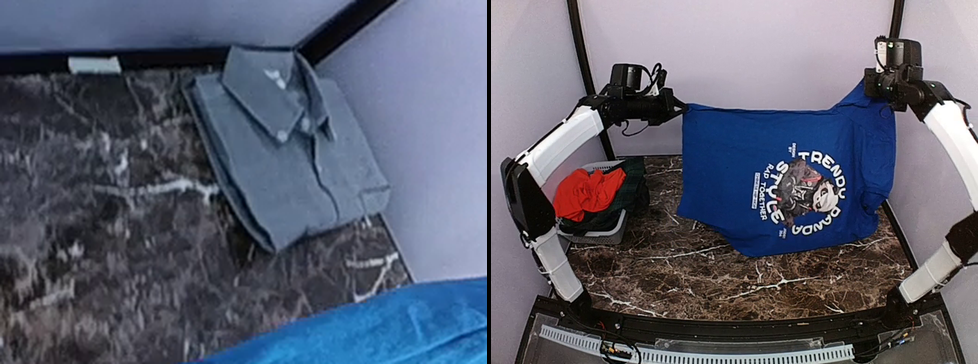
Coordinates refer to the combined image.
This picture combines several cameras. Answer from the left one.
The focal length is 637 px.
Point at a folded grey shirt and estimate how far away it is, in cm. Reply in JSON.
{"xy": [293, 143], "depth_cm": 72.1}
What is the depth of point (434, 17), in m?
0.81
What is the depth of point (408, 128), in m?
0.85
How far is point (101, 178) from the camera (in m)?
0.57
